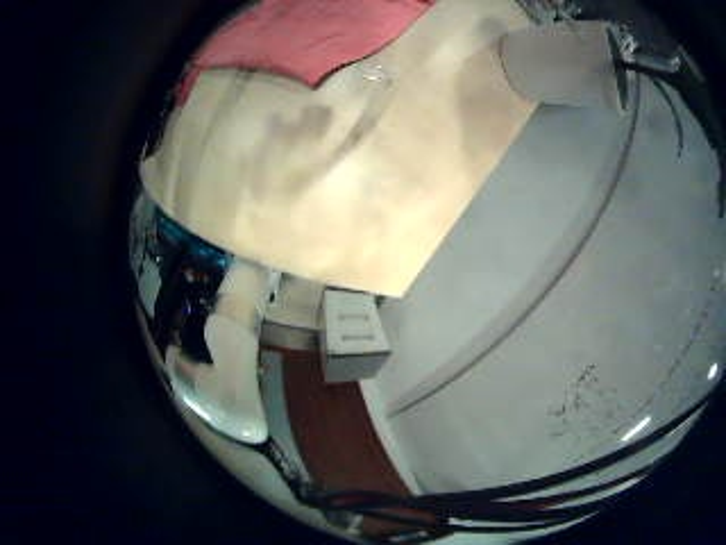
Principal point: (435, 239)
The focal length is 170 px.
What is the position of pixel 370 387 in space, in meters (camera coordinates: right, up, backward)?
(-0.499, -1.133, -0.994)

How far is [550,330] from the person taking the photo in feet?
1.63

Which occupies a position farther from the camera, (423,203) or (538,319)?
(538,319)

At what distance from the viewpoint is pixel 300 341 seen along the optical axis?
42.99 inches

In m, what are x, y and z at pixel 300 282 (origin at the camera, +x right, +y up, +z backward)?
(-0.983, -0.311, -1.011)

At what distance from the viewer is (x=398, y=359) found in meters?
0.97

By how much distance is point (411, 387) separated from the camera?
2.709 feet

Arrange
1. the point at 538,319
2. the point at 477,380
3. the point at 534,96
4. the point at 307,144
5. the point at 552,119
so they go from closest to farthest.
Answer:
the point at 307,144 → the point at 534,96 → the point at 538,319 → the point at 477,380 → the point at 552,119

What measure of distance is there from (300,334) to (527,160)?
7.083ft

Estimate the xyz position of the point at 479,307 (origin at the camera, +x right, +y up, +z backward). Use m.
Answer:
(0.200, -0.307, -0.728)

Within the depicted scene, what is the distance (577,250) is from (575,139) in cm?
54.2

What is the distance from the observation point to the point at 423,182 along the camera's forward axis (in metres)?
0.29

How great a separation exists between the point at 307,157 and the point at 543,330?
79.9 centimetres

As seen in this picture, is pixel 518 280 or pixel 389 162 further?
pixel 518 280

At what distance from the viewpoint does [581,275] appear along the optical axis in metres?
0.48

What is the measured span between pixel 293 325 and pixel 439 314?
4.607 feet

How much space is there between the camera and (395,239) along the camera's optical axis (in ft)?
1.06

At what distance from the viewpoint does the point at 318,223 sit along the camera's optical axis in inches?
9.40

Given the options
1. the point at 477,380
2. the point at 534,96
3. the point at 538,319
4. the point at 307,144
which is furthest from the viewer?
the point at 477,380

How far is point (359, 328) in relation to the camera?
960 mm

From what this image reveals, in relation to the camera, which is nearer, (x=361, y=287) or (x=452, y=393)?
(x=361, y=287)

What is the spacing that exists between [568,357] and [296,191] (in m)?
0.85

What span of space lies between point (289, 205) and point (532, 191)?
84.7cm
